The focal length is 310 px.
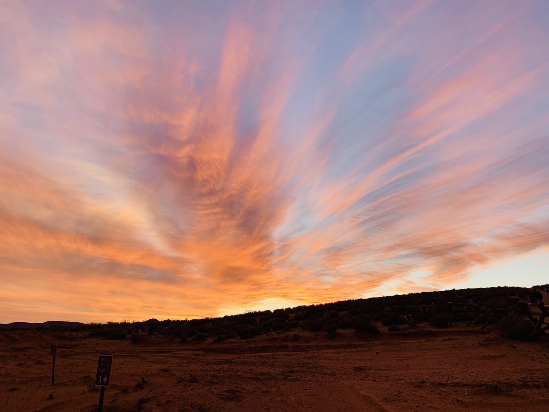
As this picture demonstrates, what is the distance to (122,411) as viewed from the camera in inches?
345

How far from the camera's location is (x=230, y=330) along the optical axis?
25.6 metres

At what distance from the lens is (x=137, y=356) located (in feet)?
59.7

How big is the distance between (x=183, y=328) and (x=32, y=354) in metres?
11.6

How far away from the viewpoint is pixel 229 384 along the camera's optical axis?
11.0 metres

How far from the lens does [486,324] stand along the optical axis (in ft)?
55.1

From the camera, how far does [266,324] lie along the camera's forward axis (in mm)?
25953

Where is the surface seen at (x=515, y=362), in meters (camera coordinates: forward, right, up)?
(11.00, 8.63, -5.58)

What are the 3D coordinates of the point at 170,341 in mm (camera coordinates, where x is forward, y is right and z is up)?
(23656, -7994, -10435)

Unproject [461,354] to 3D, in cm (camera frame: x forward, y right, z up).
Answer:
(1275, 776, -616)

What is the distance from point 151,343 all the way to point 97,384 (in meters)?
19.4

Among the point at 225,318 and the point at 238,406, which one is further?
the point at 225,318

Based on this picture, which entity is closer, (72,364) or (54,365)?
(54,365)

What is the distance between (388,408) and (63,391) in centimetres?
1159

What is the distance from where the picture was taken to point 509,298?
29.1 m

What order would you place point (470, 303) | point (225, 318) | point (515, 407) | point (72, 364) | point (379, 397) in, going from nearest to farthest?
point (515, 407) < point (379, 397) < point (72, 364) < point (470, 303) < point (225, 318)

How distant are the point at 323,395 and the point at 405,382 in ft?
9.27

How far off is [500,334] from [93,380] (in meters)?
18.4

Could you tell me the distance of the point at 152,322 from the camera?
144 ft

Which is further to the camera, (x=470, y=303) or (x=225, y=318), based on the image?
(x=225, y=318)

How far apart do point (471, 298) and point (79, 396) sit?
36.3 m

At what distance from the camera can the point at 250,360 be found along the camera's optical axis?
49.0 ft

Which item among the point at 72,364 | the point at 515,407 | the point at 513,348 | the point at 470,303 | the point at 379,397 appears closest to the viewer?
the point at 515,407
